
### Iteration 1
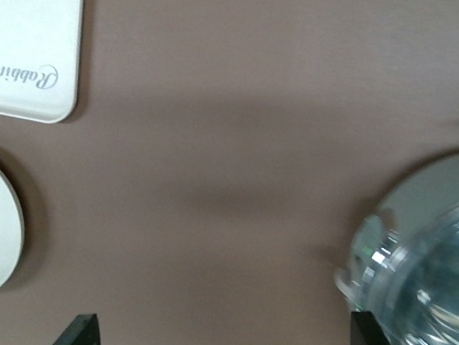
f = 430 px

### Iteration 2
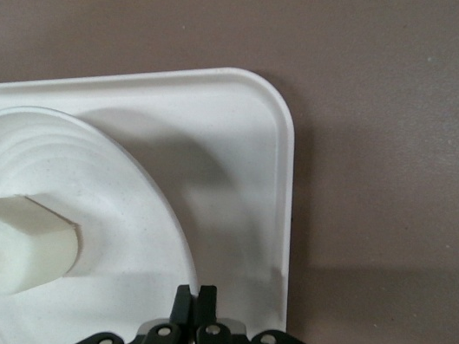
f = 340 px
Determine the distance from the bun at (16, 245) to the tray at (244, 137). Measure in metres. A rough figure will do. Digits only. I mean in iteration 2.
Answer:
0.13
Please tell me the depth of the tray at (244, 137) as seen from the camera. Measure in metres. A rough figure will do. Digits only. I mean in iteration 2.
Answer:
0.18
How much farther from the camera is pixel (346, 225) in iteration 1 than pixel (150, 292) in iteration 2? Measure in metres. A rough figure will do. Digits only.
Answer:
0.24
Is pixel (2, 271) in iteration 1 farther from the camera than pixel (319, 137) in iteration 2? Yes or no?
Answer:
yes
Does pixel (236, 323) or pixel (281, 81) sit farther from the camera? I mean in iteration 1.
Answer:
pixel (236, 323)
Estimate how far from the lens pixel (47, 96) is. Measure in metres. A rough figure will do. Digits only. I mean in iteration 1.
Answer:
0.49
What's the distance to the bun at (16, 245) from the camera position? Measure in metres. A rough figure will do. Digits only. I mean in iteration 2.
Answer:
0.17
